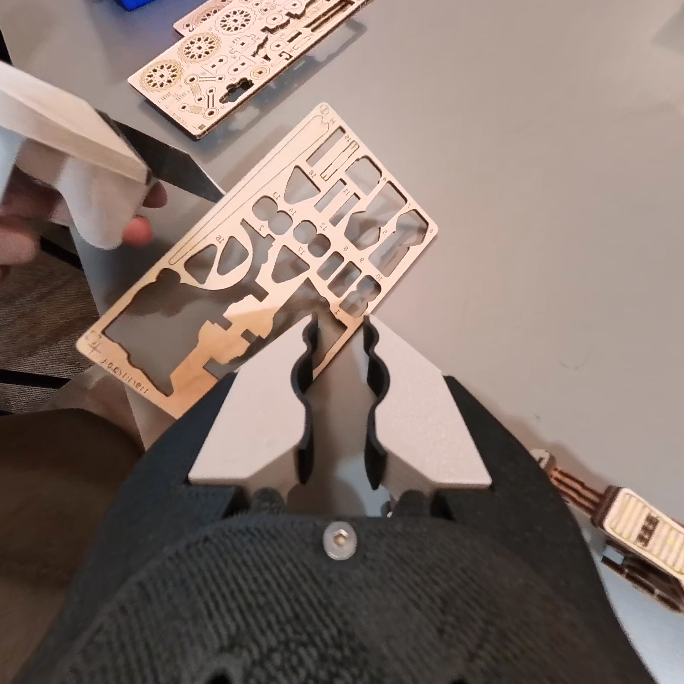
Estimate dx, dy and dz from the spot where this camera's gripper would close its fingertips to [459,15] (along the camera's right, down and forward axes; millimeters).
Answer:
(88, -230, 62)

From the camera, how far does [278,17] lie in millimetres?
217

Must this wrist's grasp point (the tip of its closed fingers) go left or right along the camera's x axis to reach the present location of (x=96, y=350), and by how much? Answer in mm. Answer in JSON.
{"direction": "left", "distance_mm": 102}

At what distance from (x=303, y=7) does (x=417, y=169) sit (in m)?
0.166

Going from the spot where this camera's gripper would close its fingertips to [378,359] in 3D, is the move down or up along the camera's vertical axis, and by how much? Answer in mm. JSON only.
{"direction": "down", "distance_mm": 21}

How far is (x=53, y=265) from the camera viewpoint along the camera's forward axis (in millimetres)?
1100

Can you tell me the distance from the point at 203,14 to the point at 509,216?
0.949 feet

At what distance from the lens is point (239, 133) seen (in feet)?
0.671

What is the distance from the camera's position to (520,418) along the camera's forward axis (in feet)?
0.446

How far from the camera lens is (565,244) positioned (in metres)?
0.157

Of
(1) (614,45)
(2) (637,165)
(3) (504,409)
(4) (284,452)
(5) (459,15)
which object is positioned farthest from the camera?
(5) (459,15)

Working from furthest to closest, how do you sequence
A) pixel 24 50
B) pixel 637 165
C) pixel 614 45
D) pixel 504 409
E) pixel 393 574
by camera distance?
pixel 24 50, pixel 614 45, pixel 637 165, pixel 504 409, pixel 393 574

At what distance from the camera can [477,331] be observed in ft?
0.490

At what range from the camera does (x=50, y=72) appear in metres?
0.244

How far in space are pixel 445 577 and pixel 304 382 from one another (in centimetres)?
7.0

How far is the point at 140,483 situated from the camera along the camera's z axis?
6.2 centimetres

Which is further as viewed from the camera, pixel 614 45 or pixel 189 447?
pixel 614 45

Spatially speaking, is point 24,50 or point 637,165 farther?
point 24,50

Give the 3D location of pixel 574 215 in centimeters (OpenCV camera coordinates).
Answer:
(13.0, -7.1, 16.1)

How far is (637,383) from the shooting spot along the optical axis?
135mm

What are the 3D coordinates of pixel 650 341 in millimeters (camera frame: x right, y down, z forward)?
(149, 0, 139)

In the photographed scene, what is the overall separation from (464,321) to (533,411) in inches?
2.11

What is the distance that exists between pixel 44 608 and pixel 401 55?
1.206ft

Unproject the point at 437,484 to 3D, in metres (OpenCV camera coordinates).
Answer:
(0.021, 0.031, 0.063)

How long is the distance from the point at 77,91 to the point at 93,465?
29.3 cm

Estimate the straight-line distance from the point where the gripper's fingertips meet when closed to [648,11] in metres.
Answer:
0.300

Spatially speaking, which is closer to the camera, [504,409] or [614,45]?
[504,409]
